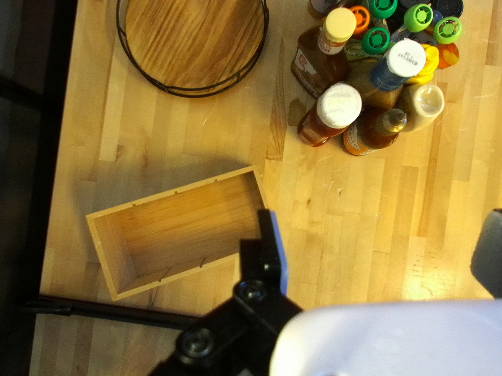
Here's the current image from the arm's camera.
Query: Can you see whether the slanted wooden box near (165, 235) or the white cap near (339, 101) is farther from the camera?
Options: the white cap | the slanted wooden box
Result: the slanted wooden box
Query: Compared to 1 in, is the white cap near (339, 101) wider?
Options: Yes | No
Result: Yes
